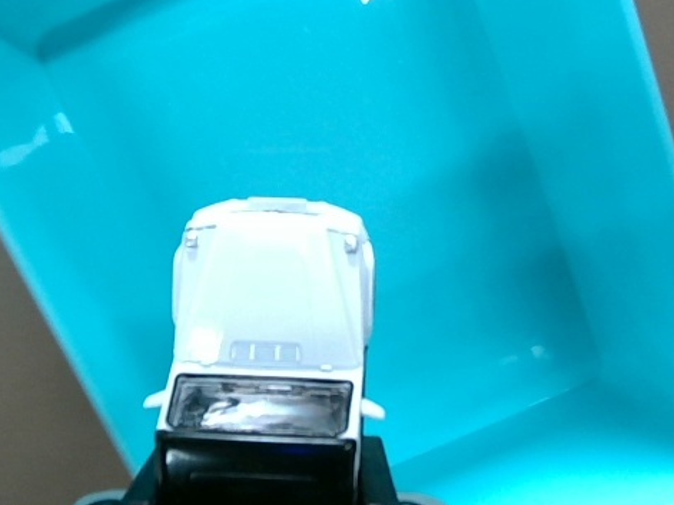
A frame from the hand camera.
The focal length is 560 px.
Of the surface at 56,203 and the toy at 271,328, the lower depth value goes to the toy at 271,328.
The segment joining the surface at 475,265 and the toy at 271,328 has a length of 21.2 centimetres.
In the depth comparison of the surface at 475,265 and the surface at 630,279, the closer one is the surface at 630,279.
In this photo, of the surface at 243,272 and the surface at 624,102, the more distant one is the surface at 624,102.
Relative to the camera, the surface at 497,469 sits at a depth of 30.2 centimetres.
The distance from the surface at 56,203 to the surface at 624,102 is 24.3 centimetres.
